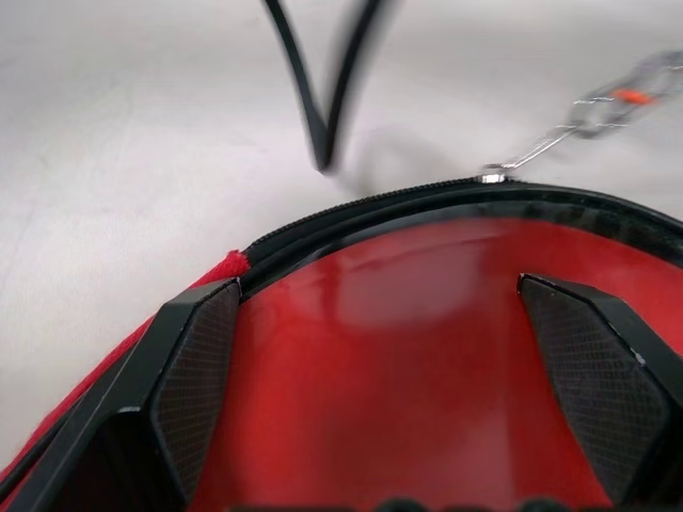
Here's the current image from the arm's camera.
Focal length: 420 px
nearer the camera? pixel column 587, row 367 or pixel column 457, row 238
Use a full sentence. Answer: Out of pixel column 587, row 367 and pixel column 457, row 238, closest to the camera is pixel column 587, row 367.
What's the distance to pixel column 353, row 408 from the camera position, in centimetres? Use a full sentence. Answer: The depth of pixel column 353, row 408 is 9.0 cm.
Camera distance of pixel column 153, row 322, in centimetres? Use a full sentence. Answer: From where the picture was taken, pixel column 153, row 322 is about 7.3 cm away.
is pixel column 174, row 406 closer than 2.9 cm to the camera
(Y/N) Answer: N
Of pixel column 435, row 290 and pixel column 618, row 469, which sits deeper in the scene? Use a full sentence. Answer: Between pixel column 618, row 469 and pixel column 435, row 290, the one that lies farther from the camera is pixel column 435, row 290.
